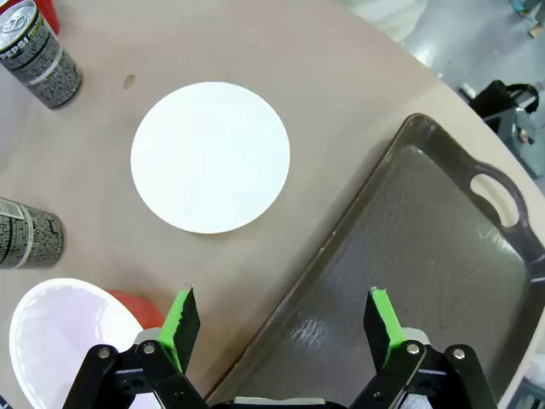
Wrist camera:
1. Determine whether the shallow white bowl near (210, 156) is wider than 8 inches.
no
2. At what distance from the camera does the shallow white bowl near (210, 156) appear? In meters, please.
0.216
